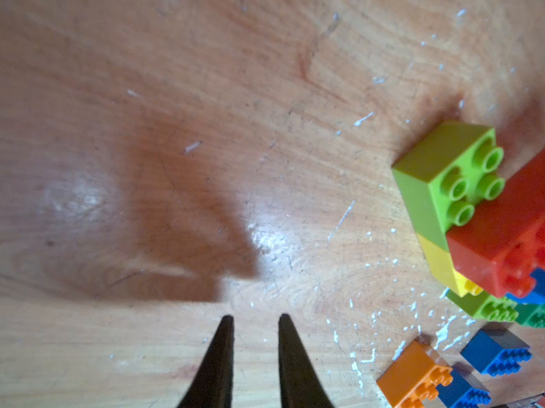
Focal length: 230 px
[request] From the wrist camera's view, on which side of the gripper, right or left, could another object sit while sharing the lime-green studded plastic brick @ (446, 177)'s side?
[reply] right
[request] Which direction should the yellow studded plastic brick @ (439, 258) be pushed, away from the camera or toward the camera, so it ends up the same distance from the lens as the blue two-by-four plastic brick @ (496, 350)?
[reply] away from the camera
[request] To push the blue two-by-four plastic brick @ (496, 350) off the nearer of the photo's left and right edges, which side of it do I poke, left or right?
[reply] left
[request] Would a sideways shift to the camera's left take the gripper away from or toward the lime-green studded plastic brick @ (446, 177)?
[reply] away from
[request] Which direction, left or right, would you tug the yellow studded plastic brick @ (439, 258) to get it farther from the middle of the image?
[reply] right
